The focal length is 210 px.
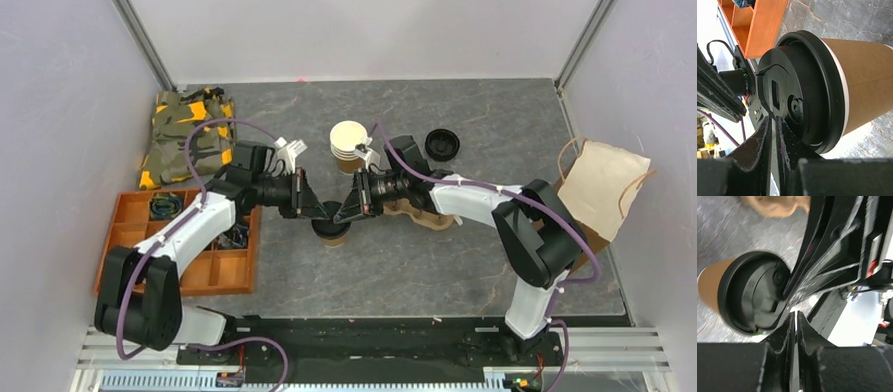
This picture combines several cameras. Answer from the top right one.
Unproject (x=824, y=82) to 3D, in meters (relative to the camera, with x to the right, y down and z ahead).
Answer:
(0.016, -0.009, 0.119)

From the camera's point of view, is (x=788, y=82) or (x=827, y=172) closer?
(x=827, y=172)

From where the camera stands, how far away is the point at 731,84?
43.7 centimetres

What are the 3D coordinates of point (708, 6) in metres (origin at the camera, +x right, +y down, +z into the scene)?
(-0.268, -0.287, 0.616)

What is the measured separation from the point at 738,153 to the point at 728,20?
395 millimetres

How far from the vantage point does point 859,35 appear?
21.4 cm

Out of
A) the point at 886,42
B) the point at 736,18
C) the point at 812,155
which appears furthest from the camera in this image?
the point at 736,18

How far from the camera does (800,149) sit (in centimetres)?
8.8

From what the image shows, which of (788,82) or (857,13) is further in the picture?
(857,13)

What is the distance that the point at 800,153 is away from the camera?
8.4 cm

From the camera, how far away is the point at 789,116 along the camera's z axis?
0.135 metres

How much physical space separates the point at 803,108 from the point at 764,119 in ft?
0.097

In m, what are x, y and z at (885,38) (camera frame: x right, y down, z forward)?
(0.081, -0.053, 0.191)

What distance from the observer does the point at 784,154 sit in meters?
0.091

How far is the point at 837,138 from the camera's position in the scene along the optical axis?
0.411ft

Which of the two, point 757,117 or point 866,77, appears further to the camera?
point 757,117

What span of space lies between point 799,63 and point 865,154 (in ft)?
0.514

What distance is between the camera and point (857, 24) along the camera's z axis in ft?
0.700

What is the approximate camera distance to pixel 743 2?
0.288 metres

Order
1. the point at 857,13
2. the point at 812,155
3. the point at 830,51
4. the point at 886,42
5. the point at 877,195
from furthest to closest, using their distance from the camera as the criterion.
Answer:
the point at 857,13
the point at 886,42
the point at 830,51
the point at 812,155
the point at 877,195

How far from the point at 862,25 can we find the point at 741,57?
33.6 cm

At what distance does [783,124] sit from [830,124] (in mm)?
27

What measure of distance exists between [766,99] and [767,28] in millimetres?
195
